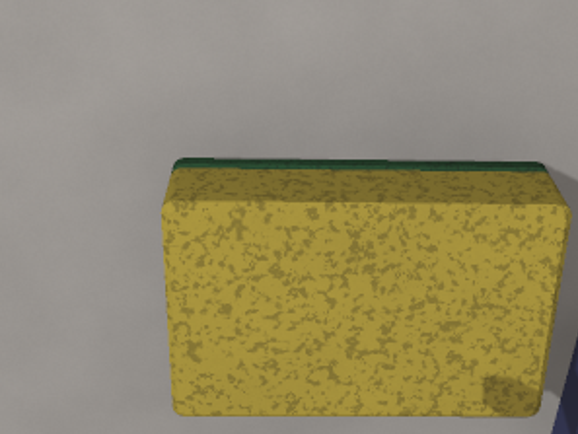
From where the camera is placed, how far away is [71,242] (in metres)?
0.273

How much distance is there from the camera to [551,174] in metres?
0.263

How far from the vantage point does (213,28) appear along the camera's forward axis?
0.244 m

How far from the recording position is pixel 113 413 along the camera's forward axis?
30.1cm

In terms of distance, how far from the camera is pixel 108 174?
0.263m

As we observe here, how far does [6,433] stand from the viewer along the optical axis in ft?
0.999

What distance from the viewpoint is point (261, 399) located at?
261 mm

